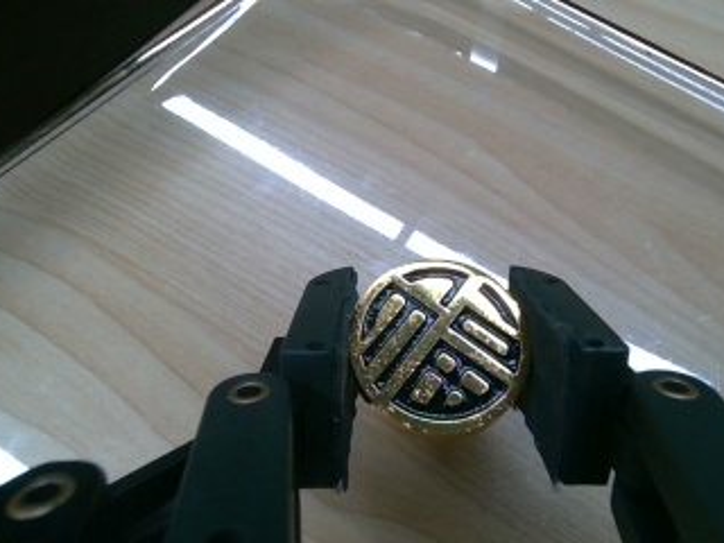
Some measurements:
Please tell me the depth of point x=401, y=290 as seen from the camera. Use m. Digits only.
0.091
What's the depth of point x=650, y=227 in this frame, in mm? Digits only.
144
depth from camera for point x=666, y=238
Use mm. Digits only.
142
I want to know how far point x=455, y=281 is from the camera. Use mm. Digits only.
90
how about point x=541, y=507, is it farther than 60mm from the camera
yep
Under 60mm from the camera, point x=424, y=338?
nope
